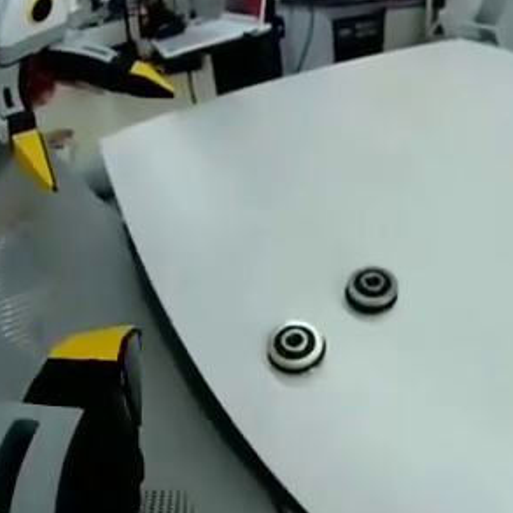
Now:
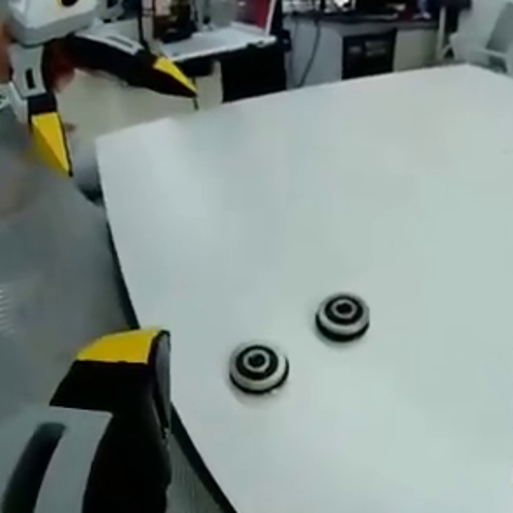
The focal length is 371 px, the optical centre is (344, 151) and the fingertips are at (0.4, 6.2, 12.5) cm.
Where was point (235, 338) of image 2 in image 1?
[271, 319]
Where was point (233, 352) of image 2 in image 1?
[271, 333]
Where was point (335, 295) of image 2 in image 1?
[362, 268]
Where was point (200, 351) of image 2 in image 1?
[239, 334]
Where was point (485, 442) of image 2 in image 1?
out of view
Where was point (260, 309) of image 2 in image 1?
[289, 289]
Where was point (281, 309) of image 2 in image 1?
[310, 287]
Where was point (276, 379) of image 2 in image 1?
[314, 357]
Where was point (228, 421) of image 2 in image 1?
[271, 402]
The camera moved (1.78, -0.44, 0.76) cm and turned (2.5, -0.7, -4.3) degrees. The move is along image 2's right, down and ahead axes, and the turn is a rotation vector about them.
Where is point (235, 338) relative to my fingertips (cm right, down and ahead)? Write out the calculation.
Match in image 1: (271, 319)
Lens distortion: too large to triangulate
Estimated depth ≈ 26.4 cm
Right of the camera ≈ -8.8 cm
Down from the camera ≈ 15.1 cm
From the fingertips = (right, down, depth) − fingertips = (-8.8, 15.1, 26.4) − (0.4, 6.2, 12.5) = (-9.2, 8.9, 13.9) cm
Between the fingers? no
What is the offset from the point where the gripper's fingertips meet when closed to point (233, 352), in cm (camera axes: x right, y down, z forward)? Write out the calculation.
Match in image 1: (271, 333)
Lens distortion: too large to triangulate
Estimated depth ≈ 23.3 cm
Right of the camera ≈ -8.1 cm
Down from the camera ≈ 14.6 cm
From the fingertips = (right, down, depth) − fingertips = (-8.1, 14.6, 23.3) − (0.4, 6.2, 12.5) = (-8.5, 8.4, 10.8) cm
Between the fingers? no
